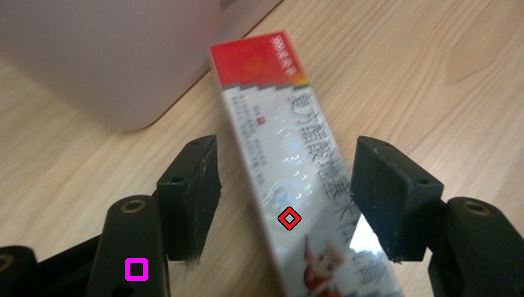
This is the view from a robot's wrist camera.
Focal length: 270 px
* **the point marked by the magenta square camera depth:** 4.8 cm
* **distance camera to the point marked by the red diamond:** 10.5 cm
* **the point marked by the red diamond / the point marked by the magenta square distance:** 6.6 cm
